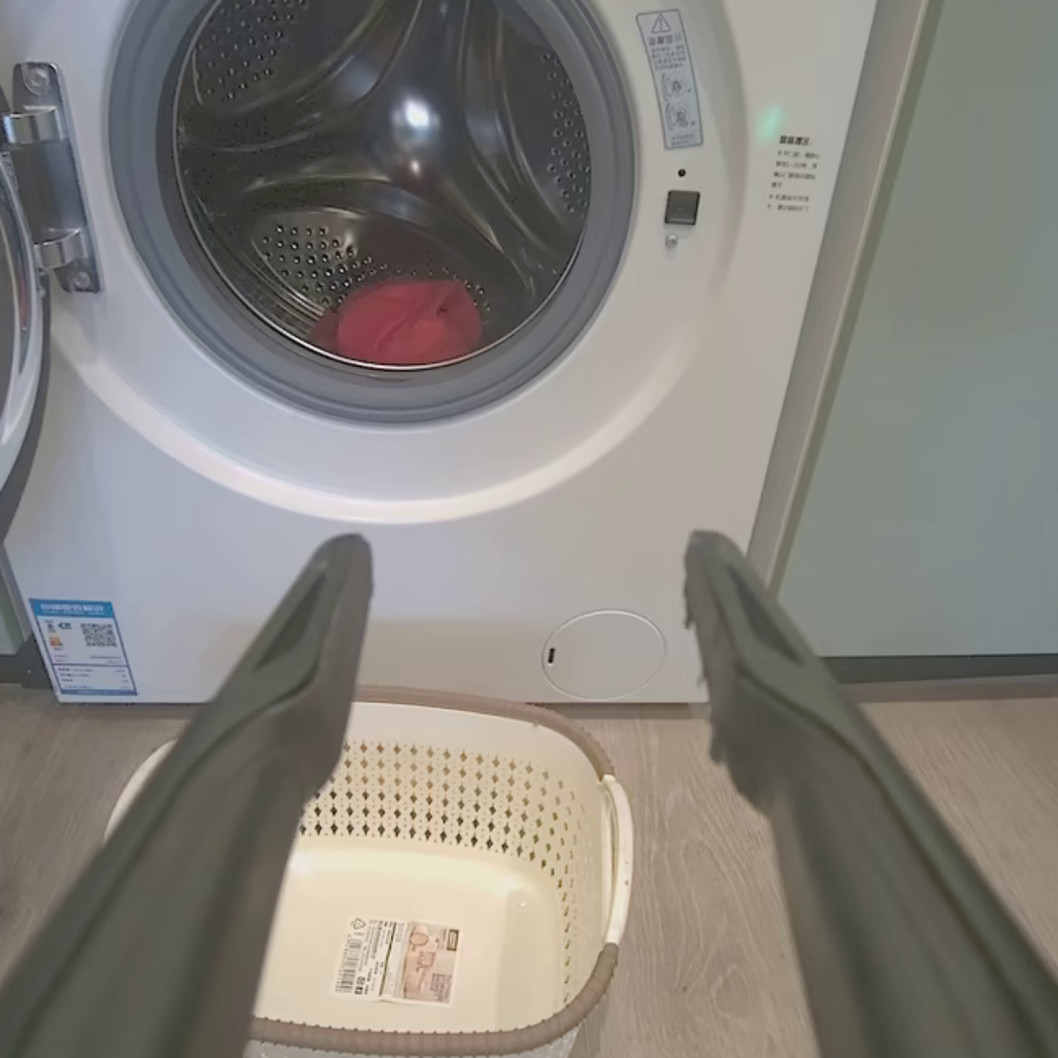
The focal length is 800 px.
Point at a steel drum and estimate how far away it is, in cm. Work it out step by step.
Location: (392, 160)
Edge pixels: (176, 143), (586, 143)
Span in pixels = 586 − 176 = 410 px
Physical span ≈ 26.1 cm
Distance from the camera = focal length × physical span / span in pixels = 800 × 26.1 / 410 = 50.9 cm
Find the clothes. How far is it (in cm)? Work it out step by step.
Location: (400, 328)
Edge pixels: (326, 315), (482, 326)
Span in pixels = √((482 − 326)² + (326 − 315)²) = 156 px
Physical span ≈ 11.2 cm
Distance from the camera = focal length × physical span / span in pixels = 800 × 11.2 / 156 = 57.4 cm
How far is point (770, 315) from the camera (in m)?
0.567
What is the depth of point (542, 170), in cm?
52.5
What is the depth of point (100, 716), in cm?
75.3
